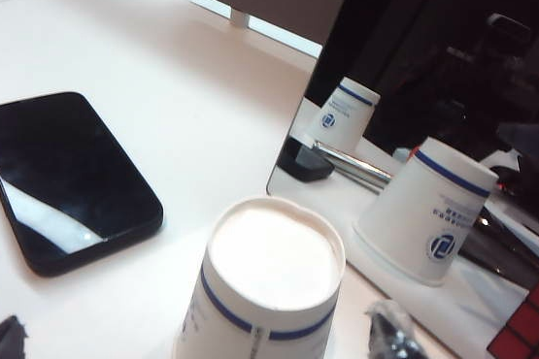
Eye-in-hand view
In reality, the black phone at pixel (x=65, y=174) is 8.2 cm wide.
